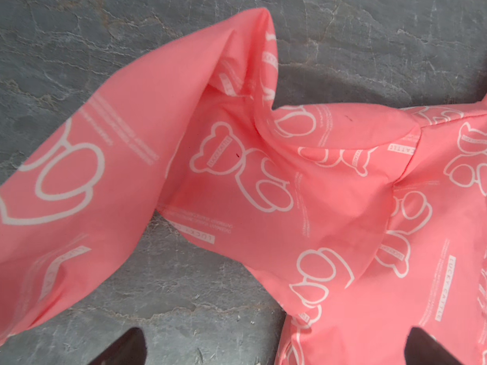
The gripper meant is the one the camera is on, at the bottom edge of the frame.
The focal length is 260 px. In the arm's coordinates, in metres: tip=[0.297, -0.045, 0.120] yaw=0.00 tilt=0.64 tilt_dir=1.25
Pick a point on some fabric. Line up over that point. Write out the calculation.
Fabric: pixel (372, 207)
Where the gripper would land: (237, 285)
Offset right in the image: about 0.100 m
Offset up in the image: about 0.056 m
Image right, in the arm's axes = (cos(yaw), sin(yaw)) = (cos(0.00), sin(0.00)) = (1.000, 0.000)
Image up, in the arm's axes = (-sin(yaw), cos(yaw)) = (0.000, 1.000)
Move = offset right * image right + offset up * image up = 0.100 * (1.000, 0.000) + 0.056 * (0.000, 1.000) = (0.100, 0.056) m
New position = tip + move = (0.297, -0.045) + (0.100, 0.056) = (0.397, 0.011) m
Length of the move = sqrt(0.100^2 + 0.056^2) = 0.115 m
Lined up to begin with (within 0.02 m)? 0.115 >= 0.02, so no
